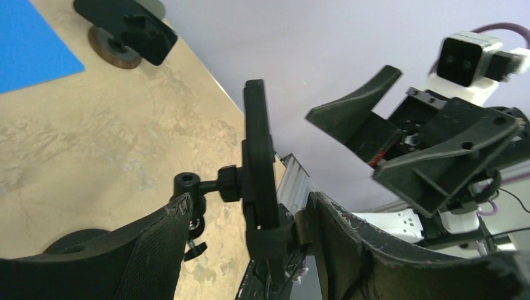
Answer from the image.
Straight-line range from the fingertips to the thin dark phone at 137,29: 0.427 m.
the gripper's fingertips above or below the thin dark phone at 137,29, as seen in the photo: Below.
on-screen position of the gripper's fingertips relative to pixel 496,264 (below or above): Above.
